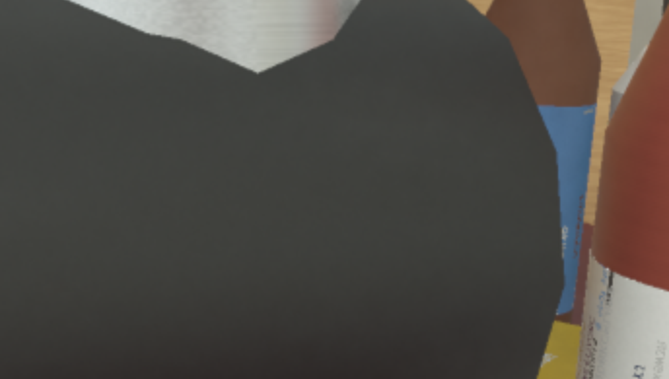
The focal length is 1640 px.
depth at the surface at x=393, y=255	0.246 meters
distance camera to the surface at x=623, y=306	0.295 meters
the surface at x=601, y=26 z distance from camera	0.885 meters
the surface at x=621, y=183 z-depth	0.296 meters
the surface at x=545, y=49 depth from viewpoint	0.627 meters
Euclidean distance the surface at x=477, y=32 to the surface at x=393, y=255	0.047 meters
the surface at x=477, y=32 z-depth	0.273 meters
